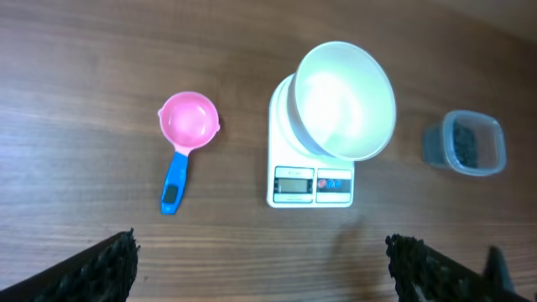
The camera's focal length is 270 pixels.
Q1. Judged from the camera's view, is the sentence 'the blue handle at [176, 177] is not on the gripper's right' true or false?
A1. true

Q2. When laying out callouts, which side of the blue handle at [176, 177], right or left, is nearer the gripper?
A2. right

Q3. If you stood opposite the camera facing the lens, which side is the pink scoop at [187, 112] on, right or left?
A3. right

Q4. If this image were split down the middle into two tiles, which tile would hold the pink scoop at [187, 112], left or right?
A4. left

